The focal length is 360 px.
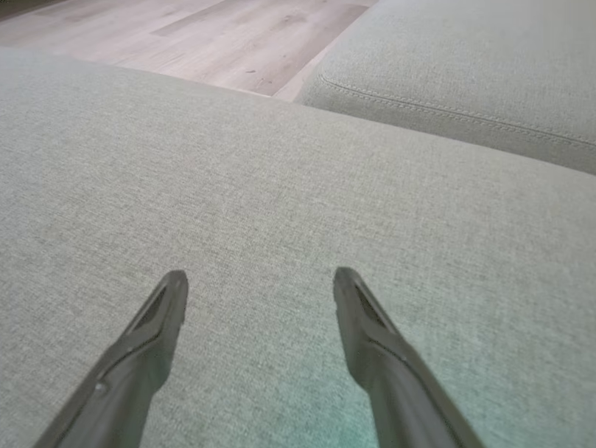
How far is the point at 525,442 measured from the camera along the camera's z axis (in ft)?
0.38

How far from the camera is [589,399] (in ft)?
0.42

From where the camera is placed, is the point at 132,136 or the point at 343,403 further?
the point at 132,136

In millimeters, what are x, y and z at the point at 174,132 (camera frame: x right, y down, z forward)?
(-83, -62, 241)

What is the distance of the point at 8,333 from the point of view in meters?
0.12

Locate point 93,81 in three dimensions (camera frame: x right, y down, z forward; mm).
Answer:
(-180, -126, 307)

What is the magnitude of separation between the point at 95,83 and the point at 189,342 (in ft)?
0.92

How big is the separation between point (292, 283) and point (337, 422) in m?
0.06

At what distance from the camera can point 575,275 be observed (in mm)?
174

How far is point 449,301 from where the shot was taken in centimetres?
15.3

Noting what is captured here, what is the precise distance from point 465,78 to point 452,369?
38.7 centimetres

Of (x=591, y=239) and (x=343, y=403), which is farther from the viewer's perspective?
(x=591, y=239)

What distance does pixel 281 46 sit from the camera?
150.9 centimetres

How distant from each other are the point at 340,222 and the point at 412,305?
53 millimetres

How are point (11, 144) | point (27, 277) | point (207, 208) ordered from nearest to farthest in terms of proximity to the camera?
point (27, 277)
point (207, 208)
point (11, 144)

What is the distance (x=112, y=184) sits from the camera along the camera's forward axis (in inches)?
7.47

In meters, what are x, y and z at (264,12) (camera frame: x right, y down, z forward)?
(-0.167, -1.032, 1.836)

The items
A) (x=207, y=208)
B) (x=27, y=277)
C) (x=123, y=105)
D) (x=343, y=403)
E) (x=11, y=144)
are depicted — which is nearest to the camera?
(x=343, y=403)

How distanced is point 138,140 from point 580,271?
0.25m

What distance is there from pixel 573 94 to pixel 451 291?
14.80 inches

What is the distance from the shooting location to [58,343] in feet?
0.40

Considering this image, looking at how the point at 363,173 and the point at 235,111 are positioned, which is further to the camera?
the point at 235,111

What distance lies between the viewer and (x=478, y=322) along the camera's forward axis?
0.482 feet
